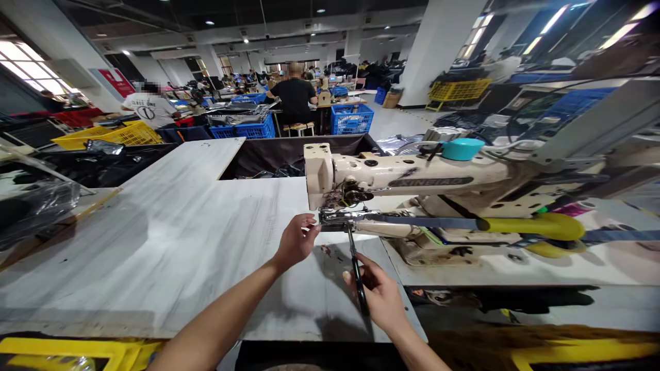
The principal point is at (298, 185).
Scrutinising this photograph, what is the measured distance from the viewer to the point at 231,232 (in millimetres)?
580

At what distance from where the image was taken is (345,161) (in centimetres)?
25.4

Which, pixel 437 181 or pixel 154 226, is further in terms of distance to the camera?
pixel 154 226

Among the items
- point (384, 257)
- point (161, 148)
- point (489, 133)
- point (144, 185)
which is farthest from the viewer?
point (161, 148)

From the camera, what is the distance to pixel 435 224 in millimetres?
330

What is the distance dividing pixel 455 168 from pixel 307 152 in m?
0.223

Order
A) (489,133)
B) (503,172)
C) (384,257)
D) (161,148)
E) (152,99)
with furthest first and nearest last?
(152,99)
(161,148)
(489,133)
(384,257)
(503,172)

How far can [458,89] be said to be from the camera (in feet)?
10.607

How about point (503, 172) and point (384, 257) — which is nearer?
point (503, 172)

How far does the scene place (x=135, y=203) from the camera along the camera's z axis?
776 millimetres

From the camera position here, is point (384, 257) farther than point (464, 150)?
Yes

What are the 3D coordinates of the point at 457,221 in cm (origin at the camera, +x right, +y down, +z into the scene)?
(31.5, 9.5, 31.7)

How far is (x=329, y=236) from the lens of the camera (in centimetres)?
54.3

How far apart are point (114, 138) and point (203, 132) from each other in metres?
1.161

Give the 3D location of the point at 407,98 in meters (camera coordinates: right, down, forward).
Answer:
(2.651, -2.802, 3.855)

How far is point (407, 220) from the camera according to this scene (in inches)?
13.61

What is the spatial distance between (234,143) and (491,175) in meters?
1.526

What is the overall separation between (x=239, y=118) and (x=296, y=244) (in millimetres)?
1801

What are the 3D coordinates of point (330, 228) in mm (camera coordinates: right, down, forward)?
(81, 145, 405)

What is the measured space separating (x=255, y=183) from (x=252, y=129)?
1258 mm

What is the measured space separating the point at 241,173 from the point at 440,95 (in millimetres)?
4746

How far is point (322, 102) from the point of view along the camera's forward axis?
2.180m

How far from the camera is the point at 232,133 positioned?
1.784m
